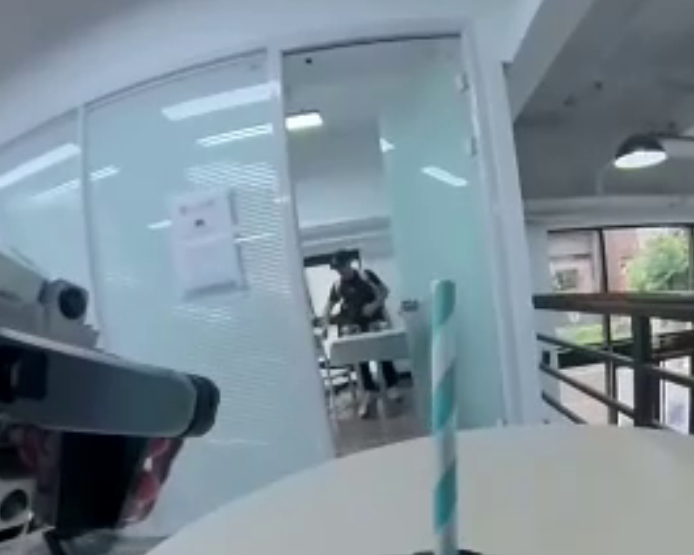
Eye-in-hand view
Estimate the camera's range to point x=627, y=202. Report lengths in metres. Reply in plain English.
Along the camera's viewing axis, point x=627, y=202 is 3.84 m out.

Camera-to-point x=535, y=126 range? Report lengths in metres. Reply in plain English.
The estimated depth of point x=535, y=126 from the camera is 3.91 m.

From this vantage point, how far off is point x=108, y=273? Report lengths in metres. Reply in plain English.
Relative to the camera, point x=108, y=273 sits at a depth of 1.93 m.

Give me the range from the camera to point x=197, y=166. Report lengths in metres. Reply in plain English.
From the lens, point x=197, y=166 is about 1.88 m away.

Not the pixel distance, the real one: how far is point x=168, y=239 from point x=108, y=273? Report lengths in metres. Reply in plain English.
Straight-line distance, point x=168, y=239 to point x=108, y=273: 0.38 m.

